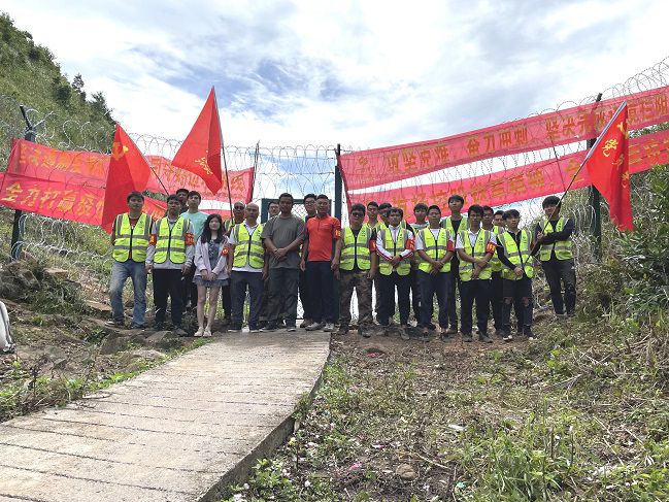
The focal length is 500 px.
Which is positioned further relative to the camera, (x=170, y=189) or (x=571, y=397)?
(x=170, y=189)

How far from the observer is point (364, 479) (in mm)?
2381

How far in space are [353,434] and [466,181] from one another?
4751 mm

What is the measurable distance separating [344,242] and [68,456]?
13.2 ft

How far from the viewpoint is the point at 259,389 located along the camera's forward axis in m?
3.46

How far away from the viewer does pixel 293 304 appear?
5.98 meters

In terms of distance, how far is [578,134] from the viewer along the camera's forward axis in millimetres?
6462

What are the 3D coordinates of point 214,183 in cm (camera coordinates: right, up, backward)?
(-155, 87, -644)

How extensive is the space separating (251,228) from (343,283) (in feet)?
4.30

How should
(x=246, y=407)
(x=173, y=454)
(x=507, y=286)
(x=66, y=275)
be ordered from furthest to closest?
(x=66, y=275) > (x=507, y=286) > (x=246, y=407) > (x=173, y=454)

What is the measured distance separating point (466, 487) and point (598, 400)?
1.57 meters

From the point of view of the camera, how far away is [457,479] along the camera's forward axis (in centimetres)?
231

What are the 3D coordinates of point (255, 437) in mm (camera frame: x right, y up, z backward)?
(-407, -957, -2541)

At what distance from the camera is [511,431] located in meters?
2.69

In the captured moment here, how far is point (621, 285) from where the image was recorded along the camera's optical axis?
4.81 metres

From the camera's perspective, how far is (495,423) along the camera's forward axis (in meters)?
2.90

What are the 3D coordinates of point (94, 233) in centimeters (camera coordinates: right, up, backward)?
(-627, 46, -1294)

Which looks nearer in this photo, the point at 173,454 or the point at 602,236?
the point at 173,454

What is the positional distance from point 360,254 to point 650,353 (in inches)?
123

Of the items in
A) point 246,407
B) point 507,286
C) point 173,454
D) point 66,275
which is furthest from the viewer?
point 66,275

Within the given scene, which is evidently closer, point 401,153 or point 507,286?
point 507,286

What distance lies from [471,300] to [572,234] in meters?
1.52

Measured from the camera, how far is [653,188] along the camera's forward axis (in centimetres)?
451
